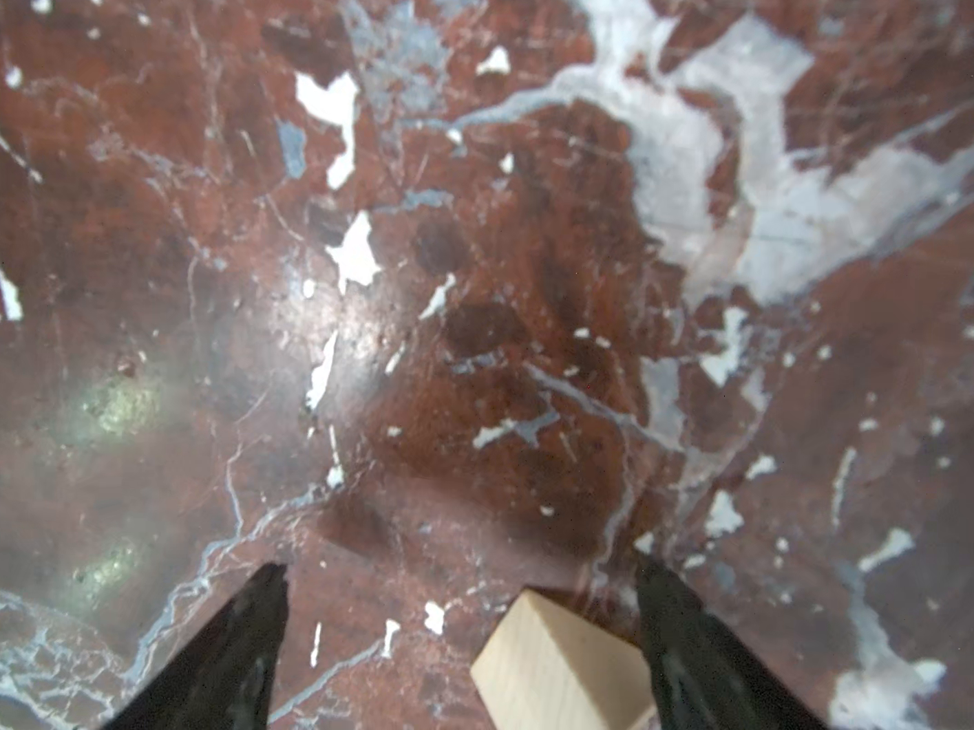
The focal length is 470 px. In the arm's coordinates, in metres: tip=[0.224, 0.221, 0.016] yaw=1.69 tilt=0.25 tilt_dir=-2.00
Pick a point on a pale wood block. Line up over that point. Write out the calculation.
Pale wood block: pixel (559, 676)
Spot straight below the gripper: (460, 550)
Error right in the picture ≈ 0.022 m
Error up in the picture ≈ -0.016 m
Picture right, in the arm's axes = (cos(yaw), sin(yaw)) = (cos(1.69), sin(1.69)) = (-0.119, 0.993)
Picture up, in the arm's axes = (-sin(yaw), cos(yaw)) = (-0.993, -0.119)
Move = error right × picture right + error up × picture up = 0.022 × (-0.119, 0.993) + (-0.016) × (-0.993, -0.119) = (0.013, 0.024) m
Target = tip + move = (0.224, 0.221) + (0.013, 0.024) = (0.237, 0.245) m
Length of the move = √(0.013² + 0.024²) = 0.027 m
Already lined up (within 0.02 m)? 0.027 ≥ 0.02, so no
